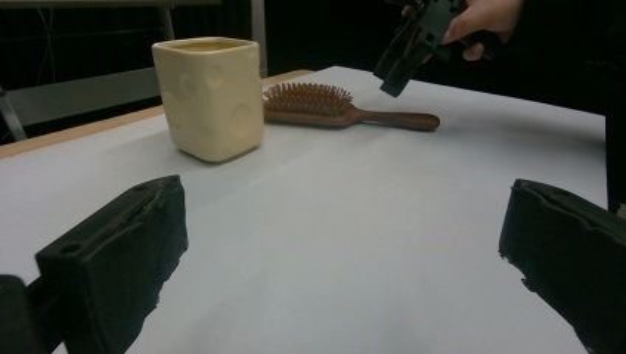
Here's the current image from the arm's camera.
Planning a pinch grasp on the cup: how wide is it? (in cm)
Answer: Approximately 9.8 centimetres.
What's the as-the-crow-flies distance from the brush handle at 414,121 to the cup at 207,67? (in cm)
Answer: Approximately 26.2 centimetres.
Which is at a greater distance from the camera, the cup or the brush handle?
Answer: The brush handle.
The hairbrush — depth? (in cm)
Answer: Approximately 40.1 centimetres.
